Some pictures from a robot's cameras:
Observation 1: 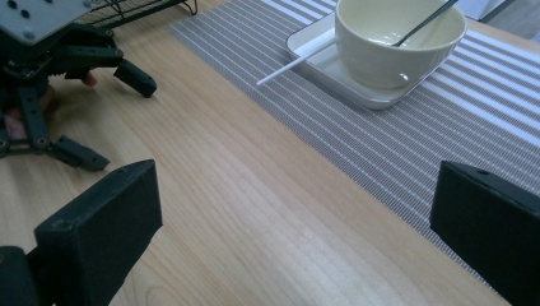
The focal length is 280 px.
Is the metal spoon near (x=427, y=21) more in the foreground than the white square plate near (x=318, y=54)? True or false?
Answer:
True
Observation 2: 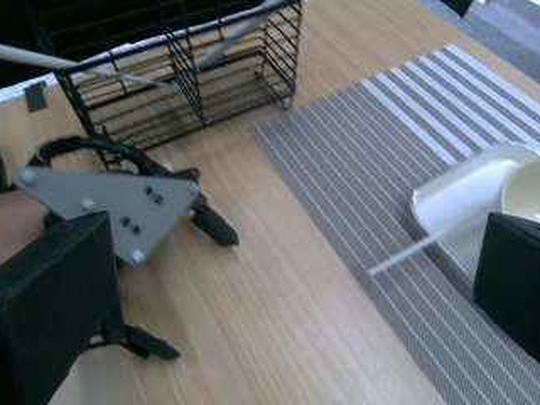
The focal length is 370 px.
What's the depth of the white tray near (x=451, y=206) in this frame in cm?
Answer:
Approximately 33.4 centimetres
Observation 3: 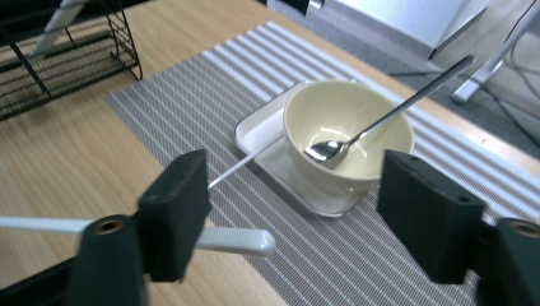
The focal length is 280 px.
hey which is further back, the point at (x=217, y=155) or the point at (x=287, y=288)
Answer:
The point at (x=217, y=155)
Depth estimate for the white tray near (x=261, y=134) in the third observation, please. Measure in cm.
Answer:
Approximately 32.1 centimetres
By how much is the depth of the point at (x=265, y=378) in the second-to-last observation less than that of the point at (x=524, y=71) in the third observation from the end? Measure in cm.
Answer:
5.3 centimetres
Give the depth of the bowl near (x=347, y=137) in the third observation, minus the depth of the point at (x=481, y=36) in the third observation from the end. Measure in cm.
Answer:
-5.0 centimetres
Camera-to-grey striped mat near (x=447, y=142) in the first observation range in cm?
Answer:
Approximately 25.4 centimetres
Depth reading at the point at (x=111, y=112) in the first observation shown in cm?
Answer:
Approximately 28.5 centimetres
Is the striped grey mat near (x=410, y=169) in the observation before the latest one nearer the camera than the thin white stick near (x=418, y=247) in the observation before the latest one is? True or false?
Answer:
False
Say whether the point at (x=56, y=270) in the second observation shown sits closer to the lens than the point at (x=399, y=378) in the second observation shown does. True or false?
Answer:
True
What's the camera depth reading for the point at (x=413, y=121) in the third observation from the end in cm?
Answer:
Approximately 26.9 centimetres
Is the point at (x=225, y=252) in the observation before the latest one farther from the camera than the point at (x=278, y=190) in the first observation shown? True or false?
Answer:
True
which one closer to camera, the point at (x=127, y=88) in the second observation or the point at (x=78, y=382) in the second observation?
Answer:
The point at (x=78, y=382) in the second observation
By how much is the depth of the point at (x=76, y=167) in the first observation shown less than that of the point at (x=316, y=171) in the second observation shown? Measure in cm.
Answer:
12.5 centimetres
